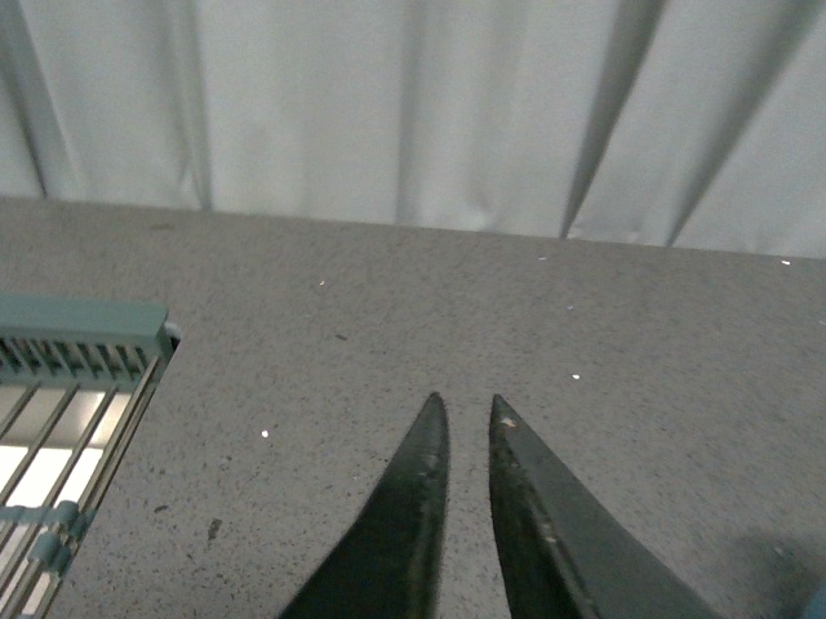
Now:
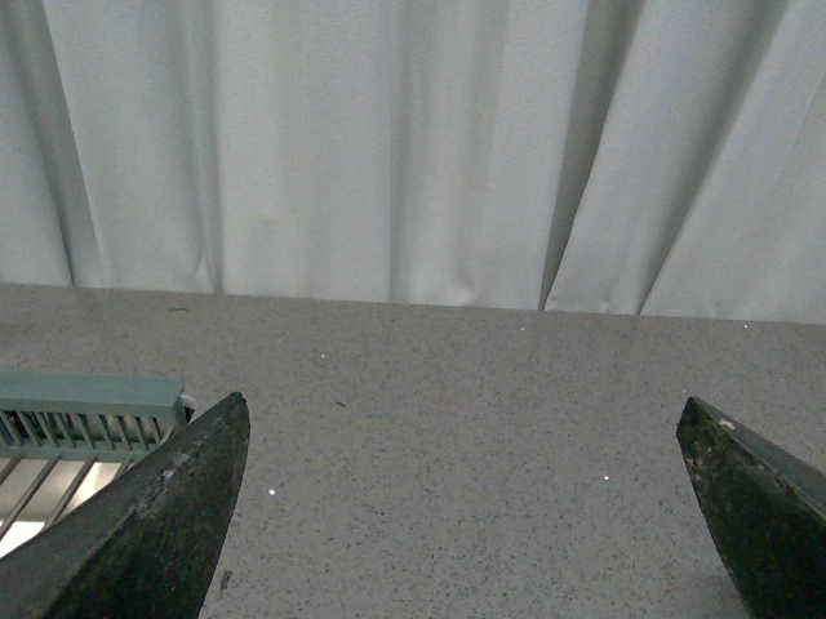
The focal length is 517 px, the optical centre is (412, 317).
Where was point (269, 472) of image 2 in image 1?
[261, 412]
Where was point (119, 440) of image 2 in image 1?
[101, 369]
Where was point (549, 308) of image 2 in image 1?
[572, 236]
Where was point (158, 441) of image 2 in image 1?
[142, 372]
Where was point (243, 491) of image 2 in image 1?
[233, 432]
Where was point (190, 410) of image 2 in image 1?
[175, 340]
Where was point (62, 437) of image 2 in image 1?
[39, 365]
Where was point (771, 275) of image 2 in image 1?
[824, 206]
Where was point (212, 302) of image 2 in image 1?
[199, 220]
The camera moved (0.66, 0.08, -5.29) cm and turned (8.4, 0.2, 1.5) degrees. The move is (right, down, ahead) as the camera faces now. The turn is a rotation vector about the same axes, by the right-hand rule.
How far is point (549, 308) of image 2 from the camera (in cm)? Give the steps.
Match in image 1: (572, 236)
Lens distortion: small
Without the rotation = (572, 236) rotated by (-8.4, -0.2, -1.5) degrees = (567, 308)
Disparity in x = 567 - 549 = 18 px
Pixels from centre = 567 - 412 = 155 px
Depth = (focal length * move right - pixels from centre * move ahead) / disparity = (517 * 0.66 - 155 * (-5.29)) / 18 = (341.22 - (-819.95)) / 18 = 1161.17 / 18 = 64.5 cm
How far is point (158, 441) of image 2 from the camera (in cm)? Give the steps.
Match in image 1: (142, 372)
Lens distortion: small
Without the rotation = (142, 372) rotated by (-8.4, -0.2, -1.5) degrees = (135, 458)
Disparity in x = 135 - 158 = -23 px
Pixels from centre = 135 - 412 = -277 px
Depth = (focal length * move right - pixels from centre * move ahead) / disparity = (517 * 0.66 - (-277) * (-5.29)) / (-23) = (341.22 - 1465.33) / (-23) = -1124.11 / (-23) = 48.9 cm
